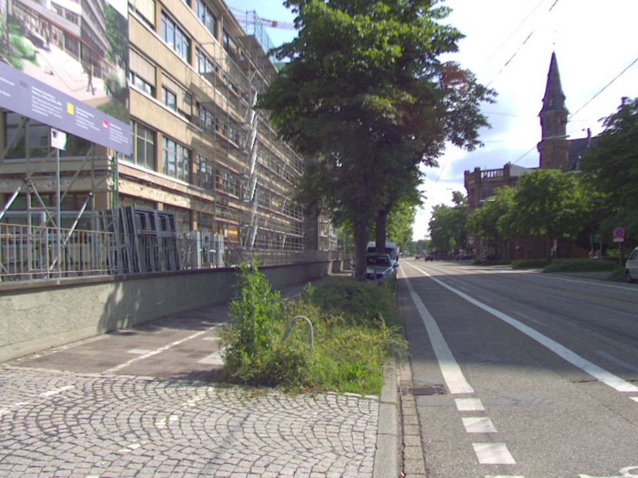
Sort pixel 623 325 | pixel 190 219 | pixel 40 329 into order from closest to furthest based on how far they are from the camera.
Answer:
1. pixel 40 329
2. pixel 623 325
3. pixel 190 219

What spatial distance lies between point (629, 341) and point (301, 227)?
232 ft

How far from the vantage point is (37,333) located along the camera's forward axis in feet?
24.0

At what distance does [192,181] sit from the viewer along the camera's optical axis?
1517 inches

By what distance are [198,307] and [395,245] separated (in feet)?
72.6

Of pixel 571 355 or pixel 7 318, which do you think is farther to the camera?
pixel 571 355

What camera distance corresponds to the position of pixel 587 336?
9427mm

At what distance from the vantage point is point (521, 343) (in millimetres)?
8868

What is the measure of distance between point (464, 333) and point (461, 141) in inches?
693

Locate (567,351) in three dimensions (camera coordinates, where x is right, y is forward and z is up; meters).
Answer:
(3.58, 8.06, -1.58)

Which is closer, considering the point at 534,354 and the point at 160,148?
the point at 534,354

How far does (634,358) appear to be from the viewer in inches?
289

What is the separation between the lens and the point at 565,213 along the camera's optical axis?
58567 millimetres

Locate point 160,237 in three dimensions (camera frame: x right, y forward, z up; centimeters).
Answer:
(-416, 1424, 3)

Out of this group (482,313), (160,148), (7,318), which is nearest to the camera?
(7,318)

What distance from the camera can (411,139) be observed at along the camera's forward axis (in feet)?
48.6

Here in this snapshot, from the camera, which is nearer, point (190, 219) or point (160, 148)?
point (160, 148)

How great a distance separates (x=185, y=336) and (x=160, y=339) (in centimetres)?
52

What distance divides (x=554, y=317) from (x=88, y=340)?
381 inches

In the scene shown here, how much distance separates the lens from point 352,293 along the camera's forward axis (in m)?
11.3

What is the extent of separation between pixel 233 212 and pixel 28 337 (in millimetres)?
40911

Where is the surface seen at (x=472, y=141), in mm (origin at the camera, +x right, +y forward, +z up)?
(7064, 25998, 4385)

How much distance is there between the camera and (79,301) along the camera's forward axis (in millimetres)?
8413
